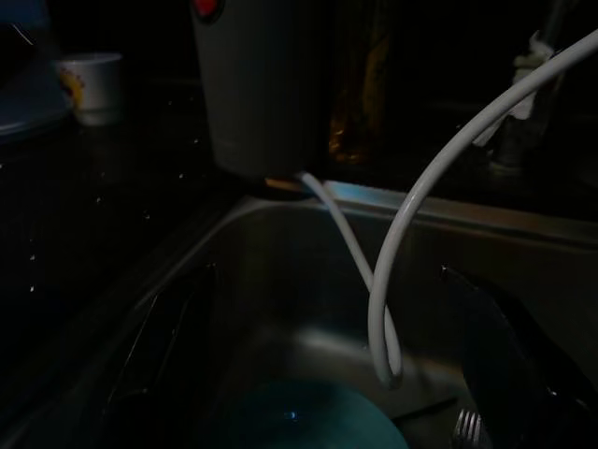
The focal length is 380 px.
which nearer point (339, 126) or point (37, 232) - Point (37, 232).
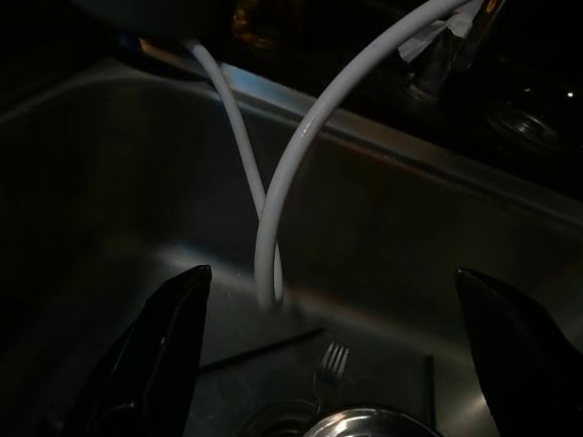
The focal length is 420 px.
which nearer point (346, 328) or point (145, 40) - Point (145, 40).
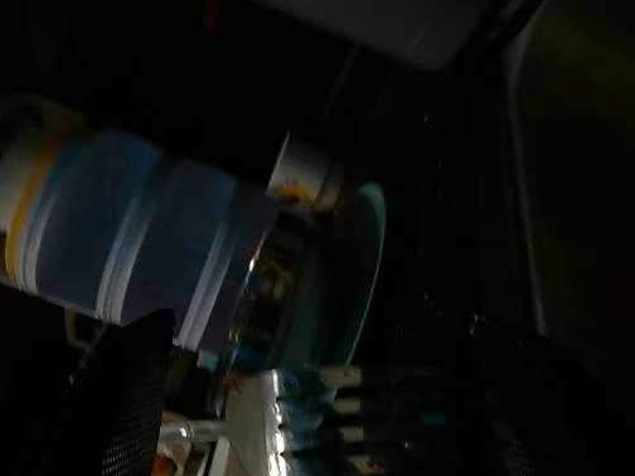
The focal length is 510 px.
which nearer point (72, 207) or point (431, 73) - Point (431, 73).
